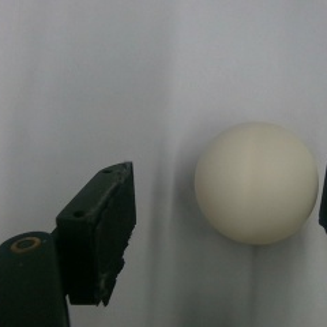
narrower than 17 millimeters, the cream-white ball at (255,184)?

No

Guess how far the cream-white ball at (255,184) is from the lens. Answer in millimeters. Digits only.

85

